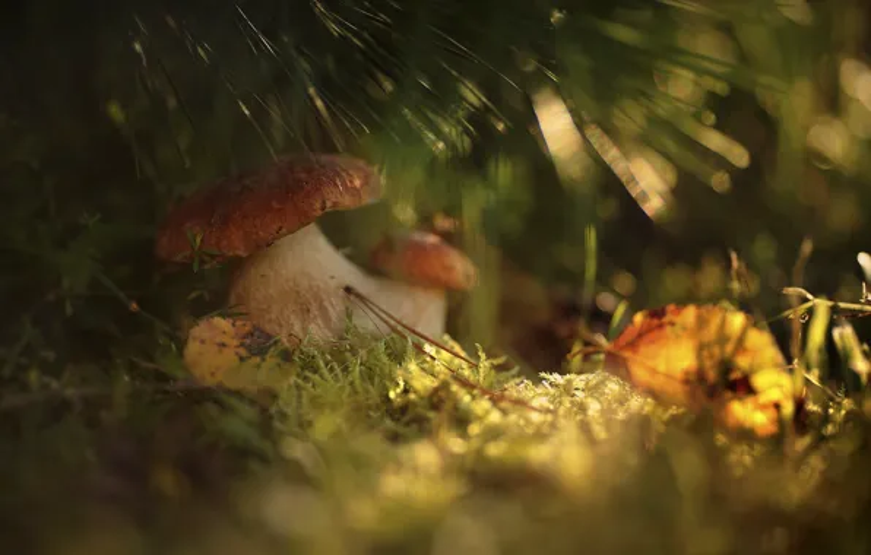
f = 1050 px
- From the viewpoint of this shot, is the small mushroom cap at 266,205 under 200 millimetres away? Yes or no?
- No
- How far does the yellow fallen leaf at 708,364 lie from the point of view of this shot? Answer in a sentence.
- The yellow fallen leaf at 708,364 is at a depth of 320 millimetres.
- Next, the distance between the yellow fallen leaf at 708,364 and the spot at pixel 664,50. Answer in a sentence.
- The segment joining the yellow fallen leaf at 708,364 and the spot at pixel 664,50 has a length of 96 millimetres.
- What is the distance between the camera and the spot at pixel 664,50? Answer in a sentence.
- The spot at pixel 664,50 is at a depth of 312 millimetres.
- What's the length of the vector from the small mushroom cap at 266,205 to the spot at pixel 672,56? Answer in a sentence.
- A string stretched from the small mushroom cap at 266,205 to the spot at pixel 672,56 would measure 141 millimetres.
